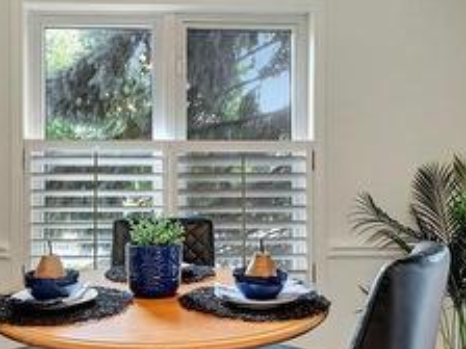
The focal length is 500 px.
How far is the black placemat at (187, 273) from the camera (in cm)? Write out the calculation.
Opposite edges: (104, 273), (214, 273)
Real span ≈ 39.1 cm
Apparent span = 214 - 104 = 110 px
Depth = focal length × real span / apparent span = 500 × 39.1 / 110 = 177.7 cm
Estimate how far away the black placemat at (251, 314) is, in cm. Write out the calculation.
Opposite edges: (178, 302), (329, 307)
Real span ≈ 39.6 cm
Apparent span = √((329 - 178)² + (307 - 302)²) = 151 px
Depth = focal length × real span / apparent span = 500 × 39.6 / 151 = 131.1 cm
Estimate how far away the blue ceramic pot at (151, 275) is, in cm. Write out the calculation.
Opposite edges: (154, 244), (154, 299)
Real span ≈ 16.2 cm
Apparent span = 299 - 244 = 55 px
Depth = focal length × real span / apparent span = 500 × 16.2 / 55 = 147.3 cm
